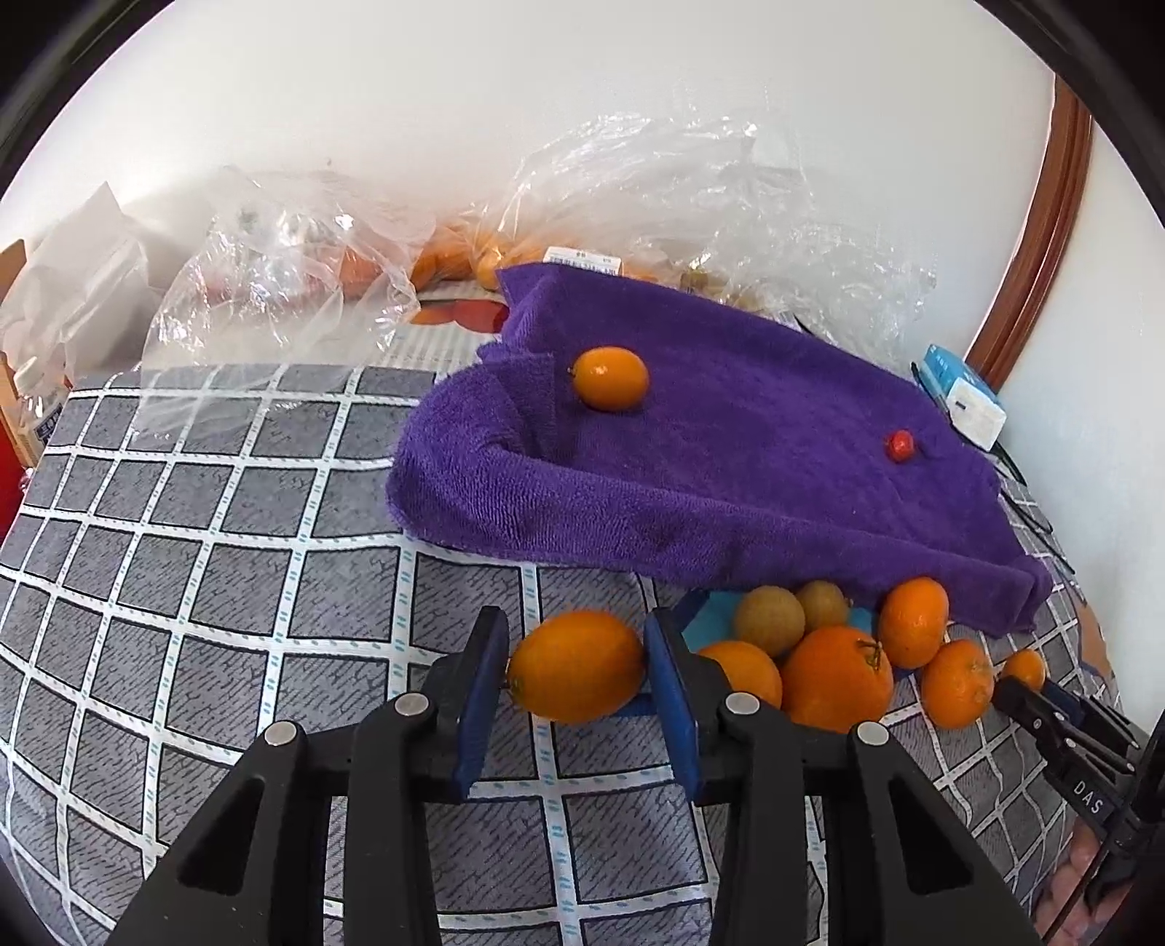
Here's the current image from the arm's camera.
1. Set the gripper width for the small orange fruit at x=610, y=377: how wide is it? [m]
about 0.036 metres
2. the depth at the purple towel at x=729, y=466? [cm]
about 20.8 centimetres
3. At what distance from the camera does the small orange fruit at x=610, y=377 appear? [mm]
about 200 millimetres
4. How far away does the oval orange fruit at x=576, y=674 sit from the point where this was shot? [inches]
about 3.9 inches
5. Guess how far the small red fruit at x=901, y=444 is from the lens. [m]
about 0.246 metres
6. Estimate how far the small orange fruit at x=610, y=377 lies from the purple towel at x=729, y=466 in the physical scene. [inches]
about 2.8 inches
